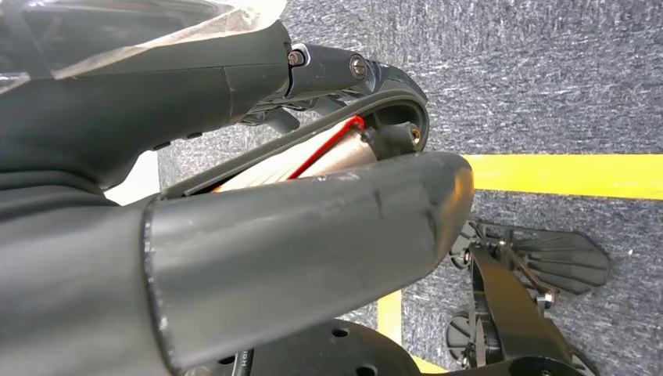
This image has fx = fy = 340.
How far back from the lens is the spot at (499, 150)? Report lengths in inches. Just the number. 26.6
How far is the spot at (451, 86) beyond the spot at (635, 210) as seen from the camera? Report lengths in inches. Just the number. 6.7
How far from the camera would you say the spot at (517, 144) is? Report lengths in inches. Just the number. 25.8
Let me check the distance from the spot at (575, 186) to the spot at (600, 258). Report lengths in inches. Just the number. 5.1
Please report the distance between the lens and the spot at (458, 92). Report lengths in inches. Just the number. 28.2
